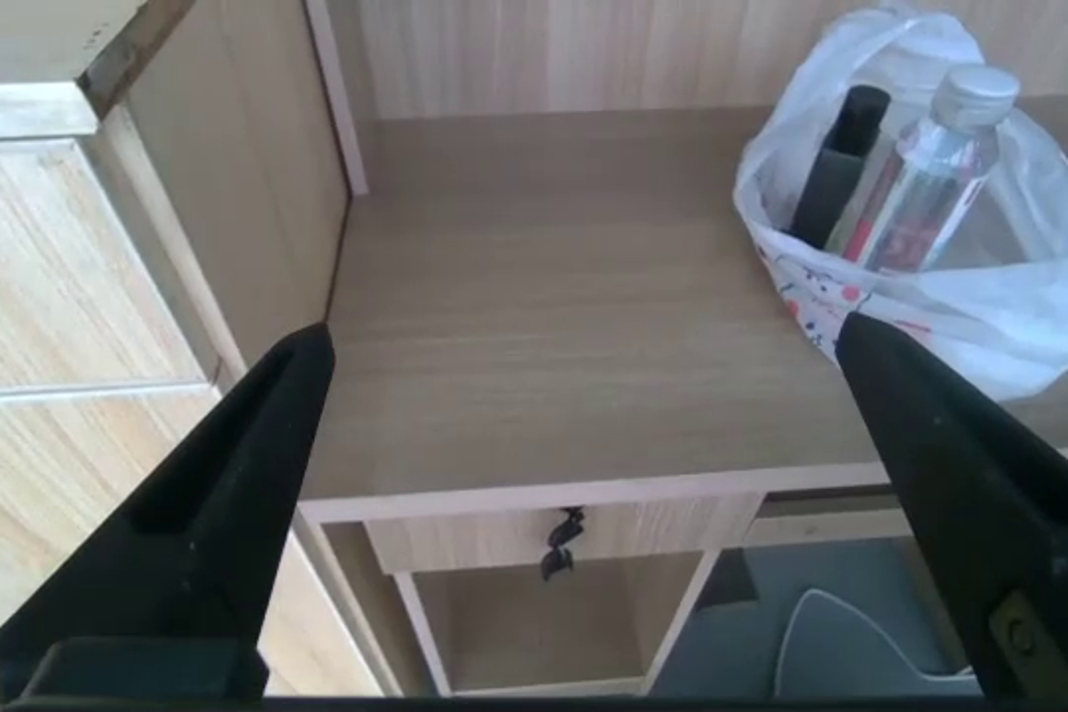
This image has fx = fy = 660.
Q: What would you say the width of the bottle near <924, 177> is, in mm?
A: I'd estimate 60 millimetres.
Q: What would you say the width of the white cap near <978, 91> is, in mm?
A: I'd estimate 38 millimetres.
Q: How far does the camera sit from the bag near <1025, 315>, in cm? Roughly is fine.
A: Its depth is about 39 centimetres.
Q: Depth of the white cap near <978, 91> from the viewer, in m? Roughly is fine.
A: 0.36 metres.
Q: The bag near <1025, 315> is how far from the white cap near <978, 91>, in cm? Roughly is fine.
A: About 13 centimetres apart.
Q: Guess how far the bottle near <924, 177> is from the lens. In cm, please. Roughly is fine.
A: 40 centimetres.
